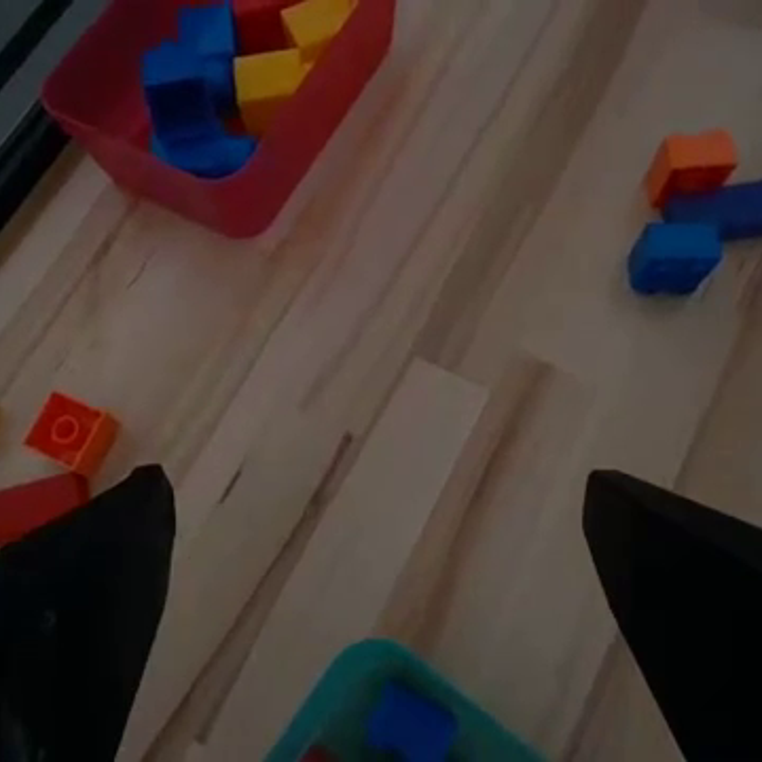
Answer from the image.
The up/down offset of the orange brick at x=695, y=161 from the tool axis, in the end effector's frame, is 45 mm up.
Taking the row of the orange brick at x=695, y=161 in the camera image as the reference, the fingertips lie below it.
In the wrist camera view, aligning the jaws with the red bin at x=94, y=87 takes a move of 140 mm to the left and 82 mm up.
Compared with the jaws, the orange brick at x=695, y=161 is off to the right.
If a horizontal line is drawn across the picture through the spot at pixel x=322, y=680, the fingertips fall above it.
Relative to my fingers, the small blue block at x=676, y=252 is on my right.
